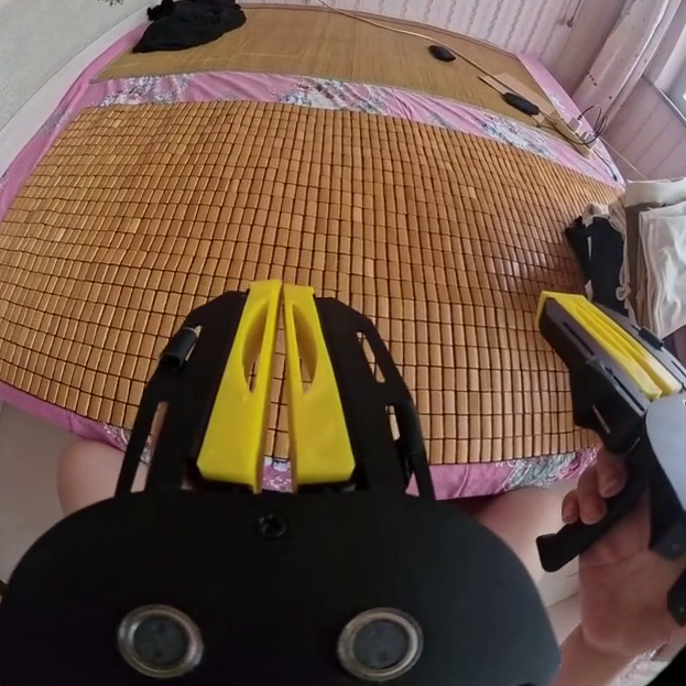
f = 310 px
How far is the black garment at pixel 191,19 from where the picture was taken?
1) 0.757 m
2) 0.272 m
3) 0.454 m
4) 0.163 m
1) 0.757 m
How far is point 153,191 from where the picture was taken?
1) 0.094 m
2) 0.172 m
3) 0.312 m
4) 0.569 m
4) 0.569 m
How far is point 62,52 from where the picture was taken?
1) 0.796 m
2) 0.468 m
2) 0.468 m
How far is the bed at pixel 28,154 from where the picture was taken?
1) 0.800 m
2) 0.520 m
2) 0.520 m
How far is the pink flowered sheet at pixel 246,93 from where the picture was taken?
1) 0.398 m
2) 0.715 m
2) 0.715 m
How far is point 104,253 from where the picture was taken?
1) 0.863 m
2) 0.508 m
2) 0.508 m
